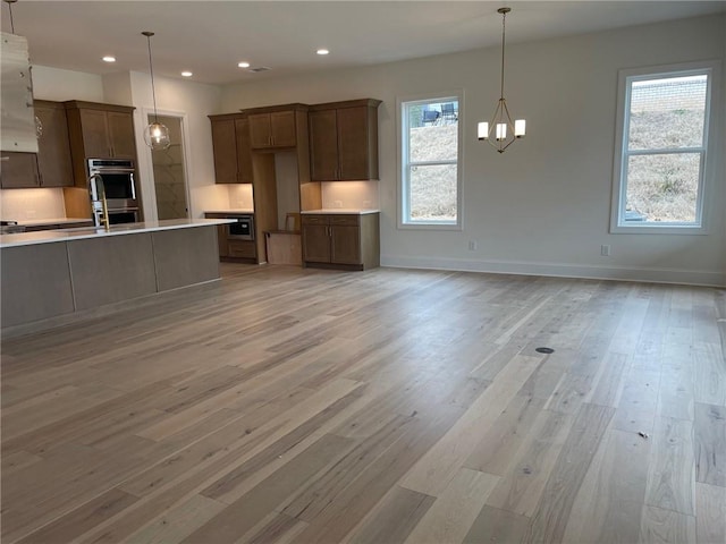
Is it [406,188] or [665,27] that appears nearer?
[665,27]

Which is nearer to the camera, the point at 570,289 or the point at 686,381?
the point at 686,381

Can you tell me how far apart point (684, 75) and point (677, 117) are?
0.47m

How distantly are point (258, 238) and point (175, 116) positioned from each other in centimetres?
241

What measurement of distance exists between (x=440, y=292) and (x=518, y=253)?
1693mm

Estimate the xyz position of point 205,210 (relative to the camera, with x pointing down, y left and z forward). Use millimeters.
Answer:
(-1087, 2763, 9055)

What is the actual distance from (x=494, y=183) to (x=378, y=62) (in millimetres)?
2485

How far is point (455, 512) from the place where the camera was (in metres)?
2.01

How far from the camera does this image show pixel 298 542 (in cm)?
187

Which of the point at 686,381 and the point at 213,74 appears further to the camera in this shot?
the point at 213,74

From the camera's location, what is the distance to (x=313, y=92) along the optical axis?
8219 mm

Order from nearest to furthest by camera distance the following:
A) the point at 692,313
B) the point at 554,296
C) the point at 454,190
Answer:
the point at 692,313, the point at 554,296, the point at 454,190

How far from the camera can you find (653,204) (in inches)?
245

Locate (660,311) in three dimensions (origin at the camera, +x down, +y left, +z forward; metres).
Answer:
(0.38, -2.86, 4.95)

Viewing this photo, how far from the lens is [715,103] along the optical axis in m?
5.75

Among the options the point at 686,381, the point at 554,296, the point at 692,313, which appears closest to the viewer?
the point at 686,381

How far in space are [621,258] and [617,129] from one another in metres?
1.58

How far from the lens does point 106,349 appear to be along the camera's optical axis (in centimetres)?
417

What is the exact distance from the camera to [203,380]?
3.45 metres

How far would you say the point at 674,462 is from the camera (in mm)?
2328

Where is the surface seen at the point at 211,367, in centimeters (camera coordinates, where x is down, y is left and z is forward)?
(69, 109, 369)

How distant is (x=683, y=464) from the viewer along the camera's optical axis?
2314mm

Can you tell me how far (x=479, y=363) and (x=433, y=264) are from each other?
4132 millimetres
